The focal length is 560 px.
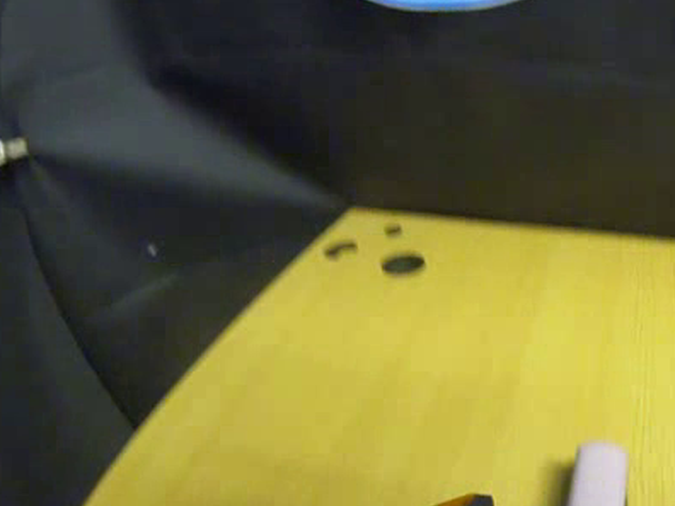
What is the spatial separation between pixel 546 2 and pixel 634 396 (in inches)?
16.56

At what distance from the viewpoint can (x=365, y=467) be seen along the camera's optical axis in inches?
15.46

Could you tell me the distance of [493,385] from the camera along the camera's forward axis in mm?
438

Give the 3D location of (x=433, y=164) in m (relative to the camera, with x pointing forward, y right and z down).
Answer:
(0.637, 0.111, -0.118)

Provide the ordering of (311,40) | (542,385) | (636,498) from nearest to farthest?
(636,498) < (542,385) < (311,40)

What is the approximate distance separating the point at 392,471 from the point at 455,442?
57 mm

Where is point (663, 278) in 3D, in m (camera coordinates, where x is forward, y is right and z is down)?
(0.508, 0.347, 0.032)

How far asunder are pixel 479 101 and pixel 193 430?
46.9cm

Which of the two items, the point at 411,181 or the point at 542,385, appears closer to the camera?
the point at 542,385

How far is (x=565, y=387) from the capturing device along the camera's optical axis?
0.41m

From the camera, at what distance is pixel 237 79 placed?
655 millimetres

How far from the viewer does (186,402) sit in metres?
0.51

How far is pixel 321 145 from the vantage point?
2.261ft

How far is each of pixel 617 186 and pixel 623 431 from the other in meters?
0.32

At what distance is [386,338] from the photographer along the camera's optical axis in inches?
20.89

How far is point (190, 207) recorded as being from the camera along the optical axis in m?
0.75

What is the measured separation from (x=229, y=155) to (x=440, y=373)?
0.45 meters

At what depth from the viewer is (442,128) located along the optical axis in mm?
601

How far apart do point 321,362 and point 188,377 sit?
0.15 m

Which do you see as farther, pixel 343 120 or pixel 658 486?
pixel 343 120

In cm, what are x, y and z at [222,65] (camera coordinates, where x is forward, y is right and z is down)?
(64.9, -16.8, -25.0)

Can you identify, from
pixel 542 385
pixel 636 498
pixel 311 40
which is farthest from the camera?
pixel 311 40

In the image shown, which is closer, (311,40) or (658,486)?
(658,486)
